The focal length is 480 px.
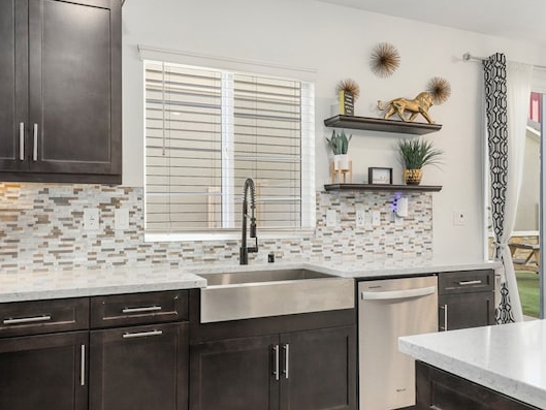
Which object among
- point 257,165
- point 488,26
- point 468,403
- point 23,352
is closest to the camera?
point 468,403

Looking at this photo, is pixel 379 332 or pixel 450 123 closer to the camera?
pixel 379 332

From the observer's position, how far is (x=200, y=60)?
10.2 feet

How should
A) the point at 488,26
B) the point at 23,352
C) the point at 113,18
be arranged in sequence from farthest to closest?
the point at 488,26
the point at 113,18
the point at 23,352

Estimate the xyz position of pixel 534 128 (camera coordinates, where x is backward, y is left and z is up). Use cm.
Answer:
(-455, -246, 72)

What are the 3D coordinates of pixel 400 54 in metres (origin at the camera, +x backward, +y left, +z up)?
(-3.82, -1.01, 1.19)

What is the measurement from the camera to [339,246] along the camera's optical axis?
3517mm

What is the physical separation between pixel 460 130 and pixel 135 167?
8.86ft

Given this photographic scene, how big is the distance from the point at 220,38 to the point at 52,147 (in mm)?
1358

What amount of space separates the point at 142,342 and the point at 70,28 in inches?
63.2

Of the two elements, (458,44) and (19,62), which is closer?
(19,62)

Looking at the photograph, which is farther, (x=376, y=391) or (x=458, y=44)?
(x=458, y=44)

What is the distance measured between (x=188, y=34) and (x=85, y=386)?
2.15 metres

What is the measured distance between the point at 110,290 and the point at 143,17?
5.75ft

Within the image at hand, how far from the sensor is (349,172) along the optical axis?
3515 millimetres

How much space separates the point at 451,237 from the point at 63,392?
10.2 ft

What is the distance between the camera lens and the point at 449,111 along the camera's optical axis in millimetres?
4017

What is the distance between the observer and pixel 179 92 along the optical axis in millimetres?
3093

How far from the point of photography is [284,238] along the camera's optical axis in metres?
3.34

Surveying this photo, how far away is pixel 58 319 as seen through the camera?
6.82 ft

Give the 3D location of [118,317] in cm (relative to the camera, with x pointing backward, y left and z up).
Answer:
(-218, 71, -51)

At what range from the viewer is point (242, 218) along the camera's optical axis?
323 centimetres

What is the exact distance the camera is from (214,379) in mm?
2369
